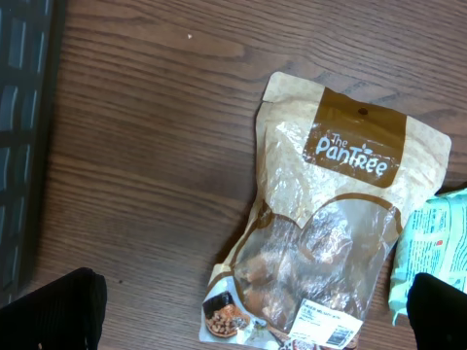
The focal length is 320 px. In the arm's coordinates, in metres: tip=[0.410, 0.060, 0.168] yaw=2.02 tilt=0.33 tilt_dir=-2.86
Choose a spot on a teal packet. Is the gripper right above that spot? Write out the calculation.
Teal packet: pixel (445, 238)
Spot straight below the gripper: (239, 188)
Gap right in the image ≈ 0.166 m
Gap up in the image ≈ -0.036 m
Image right, in the arm's axes = (cos(yaw), sin(yaw)) = (cos(2.02), sin(2.02)) = (-0.434, 0.901)
Image up, in the arm's axes = (-sin(yaw), cos(yaw)) = (-0.901, -0.434)
Move = gap right × image right + gap up × image up = 0.166 × (-0.434, 0.901) + (-0.036) × (-0.901, -0.434) = (-0.040, 0.165) m
Goal = tip + move = (0.410, 0.060) + (-0.040, 0.165) = (0.370, 0.225) m
Length of the move = √((-0.040)² + 0.165²) = 0.170 m
Lined up (within 0.02 m)? 0.170 ≥ 0.02, so no
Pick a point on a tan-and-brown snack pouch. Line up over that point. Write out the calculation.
Tan-and-brown snack pouch: pixel (352, 159)
Spot straight below the gripper: (239, 188)
Gap right in the image ≈ 0.082 m
Gap up in the image ≈ 0.028 m
Image right, in the arm's axes = (cos(yaw), sin(yaw)) = (cos(2.02), sin(2.02)) = (-0.434, 0.901)
Image up, in the arm's axes = (-sin(yaw), cos(yaw)) = (-0.901, -0.434)
Move = gap right × image right + gap up × image up = 0.082 × (-0.434, 0.901) + 0.028 × (-0.901, -0.434) = (-0.061, 0.062) m
Goal = tip + move = (0.410, 0.060) + (-0.061, 0.062) = (0.349, 0.122) m
Length of the move = √((-0.061)² + 0.062²) = 0.087 m
Lined up before the move (within 0.02 m)? 0.087 ≥ 0.02, so no
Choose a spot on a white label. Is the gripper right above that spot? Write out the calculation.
White label: pixel (324, 327)
Spot straight below the gripper: (239, 188)
Gap right in the image ≈ 0.067 m
Gap up in the image ≈ -0.105 m
Image right, in the arm's axes = (cos(yaw), sin(yaw)) = (cos(2.02), sin(2.02)) = (-0.434, 0.901)
Image up, in the arm's axes = (-sin(yaw), cos(yaw)) = (-0.901, -0.434)
Move = gap right × image right + gap up × image up = 0.067 × (-0.434, 0.901) + (-0.105) × (-0.901, -0.434) = (0.066, 0.106) m
Goal = tip + move = (0.410, 0.060) + (0.066, 0.106) = (0.476, 0.166) m
Length of the move = √(0.066² + 0.106²) = 0.125 m
Lined up (within 0.02 m)? 0.125 ≥ 0.02, so no
